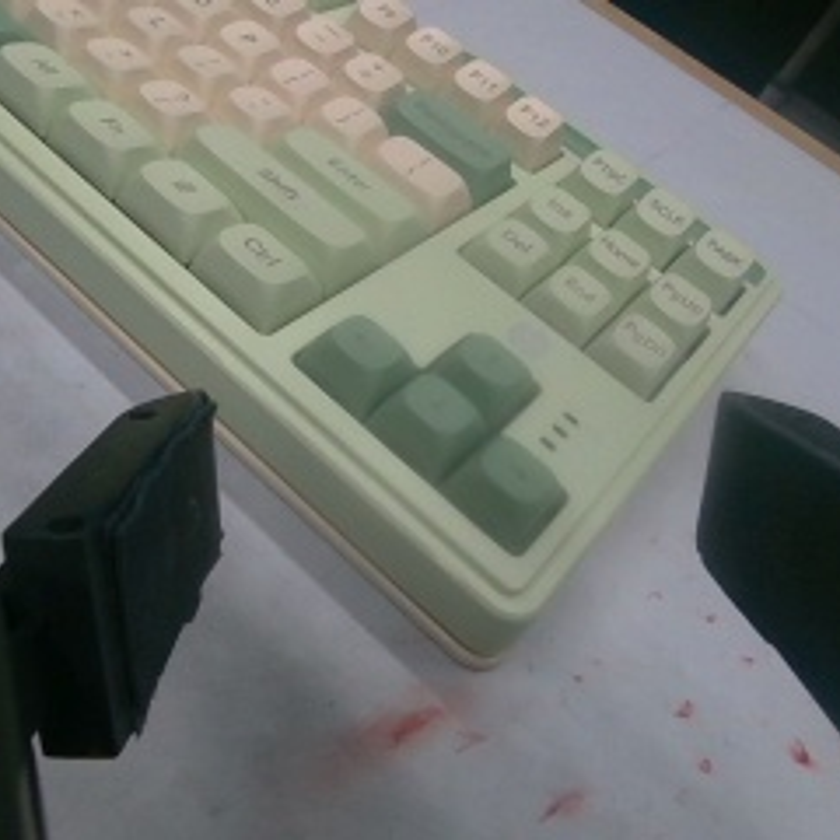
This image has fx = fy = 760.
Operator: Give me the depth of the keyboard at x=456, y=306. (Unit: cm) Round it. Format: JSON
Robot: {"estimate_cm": 17}
